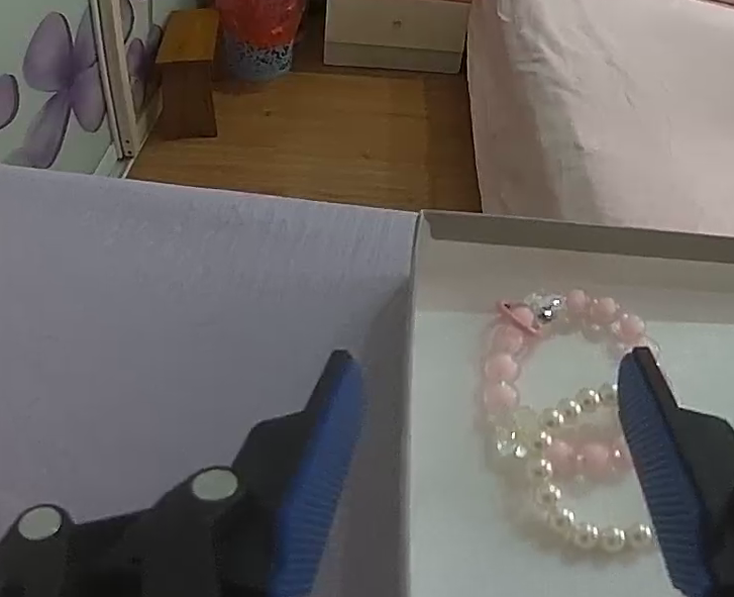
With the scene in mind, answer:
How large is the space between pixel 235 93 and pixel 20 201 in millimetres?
1524

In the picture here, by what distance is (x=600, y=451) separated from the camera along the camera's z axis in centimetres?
20.6

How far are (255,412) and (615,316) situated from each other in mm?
151

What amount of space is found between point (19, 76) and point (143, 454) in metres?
1.033

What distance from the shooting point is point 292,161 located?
1514mm

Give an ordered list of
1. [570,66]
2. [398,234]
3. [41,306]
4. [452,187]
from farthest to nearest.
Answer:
1. [452,187]
2. [570,66]
3. [398,234]
4. [41,306]

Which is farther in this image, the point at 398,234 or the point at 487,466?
the point at 398,234

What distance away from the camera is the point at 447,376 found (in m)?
0.237

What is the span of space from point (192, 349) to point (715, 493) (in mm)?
208

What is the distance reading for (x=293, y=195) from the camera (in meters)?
1.432

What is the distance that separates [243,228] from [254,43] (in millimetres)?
1522

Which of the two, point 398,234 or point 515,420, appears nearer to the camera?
point 515,420

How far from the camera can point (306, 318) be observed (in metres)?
0.257

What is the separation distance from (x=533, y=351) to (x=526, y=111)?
904 mm

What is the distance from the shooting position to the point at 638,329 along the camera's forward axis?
242mm

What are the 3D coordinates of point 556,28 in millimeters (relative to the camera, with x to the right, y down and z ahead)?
(379, -554, 1146)

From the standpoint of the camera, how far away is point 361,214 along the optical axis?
11.81 inches

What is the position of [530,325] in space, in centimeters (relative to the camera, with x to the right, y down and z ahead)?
(6.5, 1.2, 24.4)

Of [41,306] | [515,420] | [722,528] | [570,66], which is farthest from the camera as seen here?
[570,66]

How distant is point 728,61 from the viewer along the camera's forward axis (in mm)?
1135

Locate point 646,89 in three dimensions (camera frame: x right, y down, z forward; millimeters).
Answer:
(506, -379, 1004)

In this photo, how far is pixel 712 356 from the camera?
243 millimetres

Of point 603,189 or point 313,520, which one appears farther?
point 603,189
